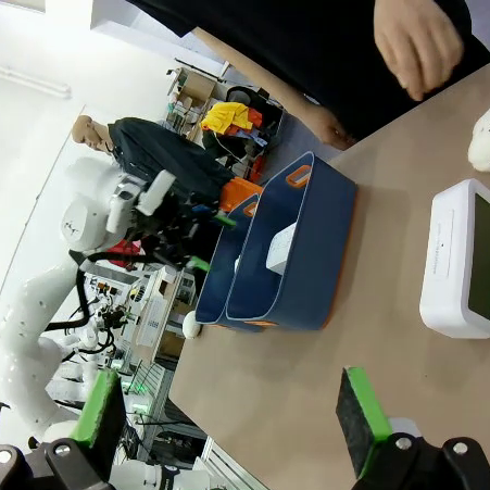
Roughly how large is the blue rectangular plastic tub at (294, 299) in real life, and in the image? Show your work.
Real size ≈ 25.5 cm
Edge pixels: (274, 323), (316, 158)
Size in pixels = √((316 − 274)² + (323 − 158)²) = 170 px
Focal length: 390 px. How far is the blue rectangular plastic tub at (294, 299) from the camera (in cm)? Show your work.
Distance from the camera = focal length × real size ÷ size in pixels = 390 × 25.5 ÷ 170 = 58.5 cm
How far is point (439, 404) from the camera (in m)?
0.321
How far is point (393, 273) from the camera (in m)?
0.458
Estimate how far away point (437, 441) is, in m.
0.305
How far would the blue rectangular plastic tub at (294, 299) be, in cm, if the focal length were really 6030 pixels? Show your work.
Distance from the camera = focal length × real size ÷ size in pixels = 6030 × 25.5 ÷ 170 = 904.5 cm
